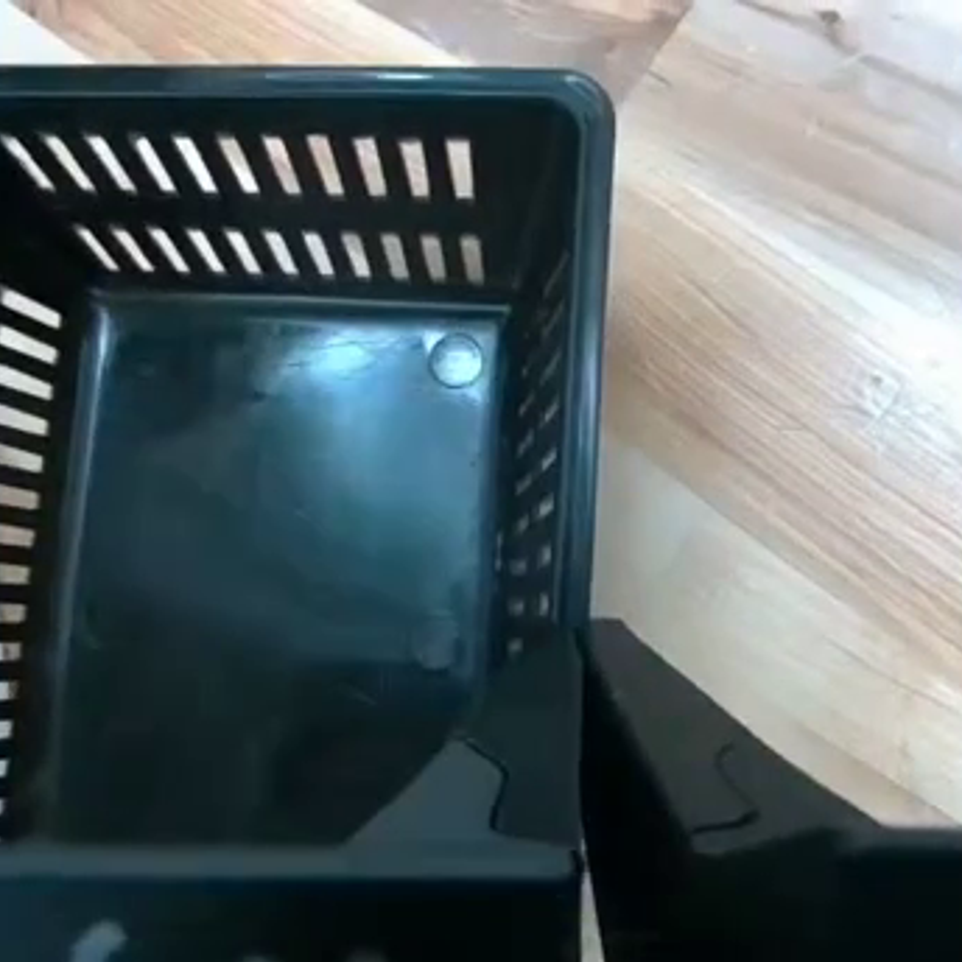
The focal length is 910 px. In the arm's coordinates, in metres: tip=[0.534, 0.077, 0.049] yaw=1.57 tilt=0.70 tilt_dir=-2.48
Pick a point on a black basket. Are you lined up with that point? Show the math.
Black basket: at (171, 543)
Going straight down, the gripper lands at: (676, 664)
Error right in the picture ≈ -0.089 m
Error up in the picture ≈ 0.023 m
Picture right, in the arm's axes = (cos(yaw), sin(yaw)) = (cos(1.57), sin(1.57)) = (0.001, 1.000)
Picture up, in the arm's axes = (-sin(yaw), cos(yaw)) = (-1.000, 0.001)
Move = error right × picture right + error up × picture up = -0.089 × (0.001, 1.000) + 0.023 × (-1.000, 0.001) = (-0.023, -0.089) m
Goal = tip + move = (0.534, 0.077) + (-0.023, -0.089) = (0.511, -0.012) m
Length of the move = √((-0.023)² + (-0.089)²) = 0.092 m
Lined up (within 0.02 m)? 0.092 ≥ 0.02, so no
